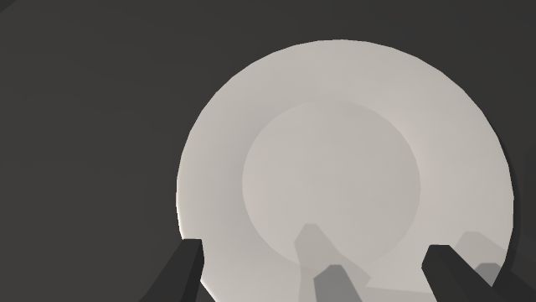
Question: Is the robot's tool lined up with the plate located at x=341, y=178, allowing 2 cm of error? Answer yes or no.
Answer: No

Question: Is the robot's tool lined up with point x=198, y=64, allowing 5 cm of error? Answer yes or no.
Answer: No

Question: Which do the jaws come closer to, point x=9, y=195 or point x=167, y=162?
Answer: Point x=167, y=162

